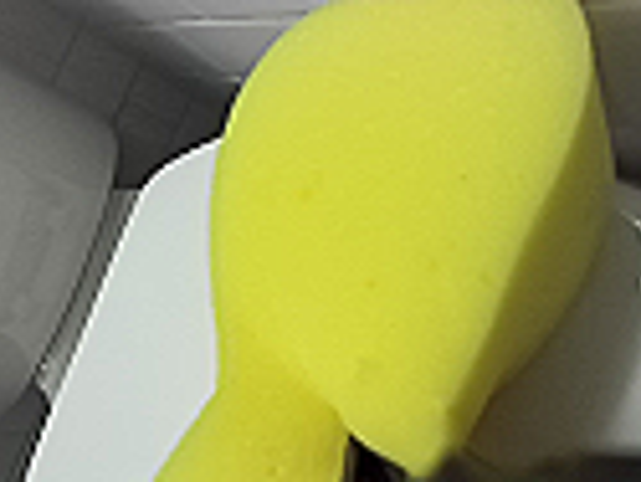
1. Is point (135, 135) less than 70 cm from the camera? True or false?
true
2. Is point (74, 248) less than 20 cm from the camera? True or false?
false
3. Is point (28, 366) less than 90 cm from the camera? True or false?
true
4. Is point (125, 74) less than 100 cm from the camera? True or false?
true
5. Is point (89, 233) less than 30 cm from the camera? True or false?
false
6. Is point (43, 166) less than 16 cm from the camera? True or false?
false
